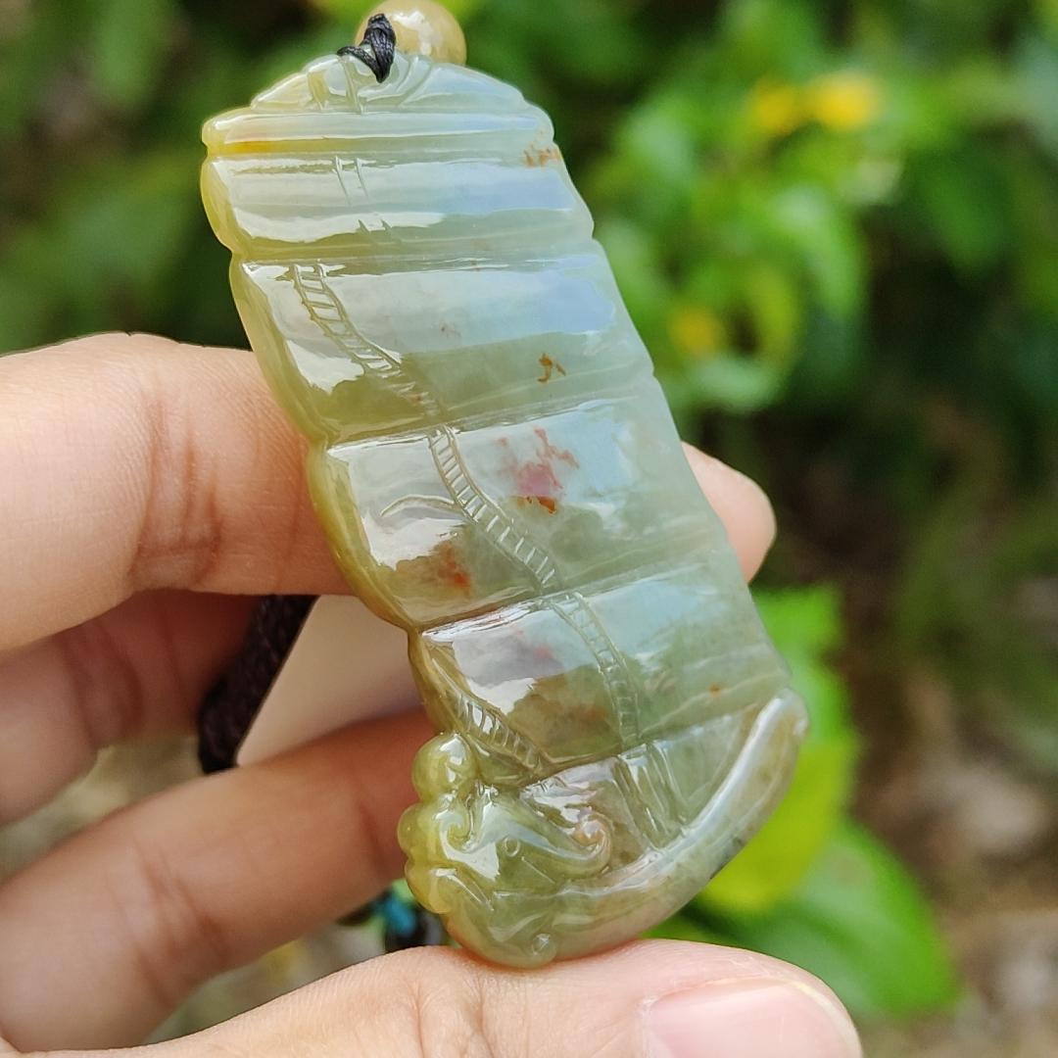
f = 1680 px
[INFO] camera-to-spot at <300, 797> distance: 15 cm
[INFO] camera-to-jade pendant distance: 12 cm
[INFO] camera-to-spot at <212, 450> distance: 13 cm
